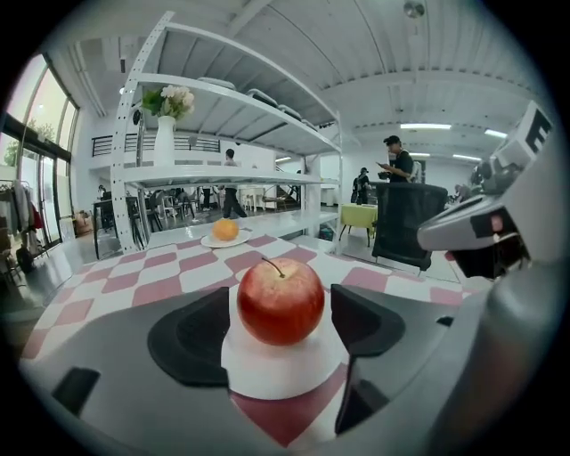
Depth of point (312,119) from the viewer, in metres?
1.444
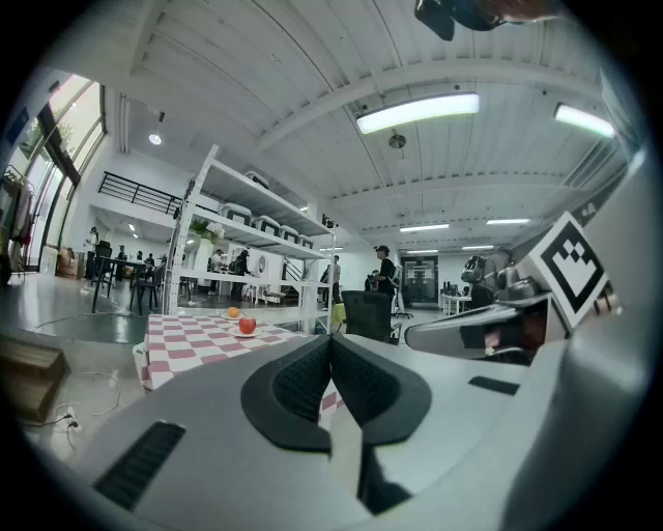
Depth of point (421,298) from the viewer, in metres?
5.890
